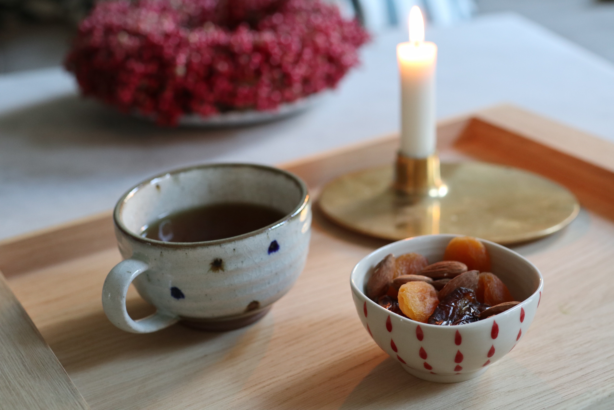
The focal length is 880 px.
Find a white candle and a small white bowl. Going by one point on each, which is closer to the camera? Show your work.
White candle: at (417, 90), depth ≈ 59.7 cm
Small white bowl: at (449, 341), depth ≈ 40.2 cm
Depths: 40.2 < 59.7
Answer: small white bowl
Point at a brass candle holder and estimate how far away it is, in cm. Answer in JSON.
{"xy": [448, 201], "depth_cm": 59.1}
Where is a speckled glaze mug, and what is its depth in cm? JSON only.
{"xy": [211, 263], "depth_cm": 43.3}
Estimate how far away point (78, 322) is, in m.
0.493
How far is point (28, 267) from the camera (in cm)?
54.6
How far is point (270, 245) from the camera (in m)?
0.440
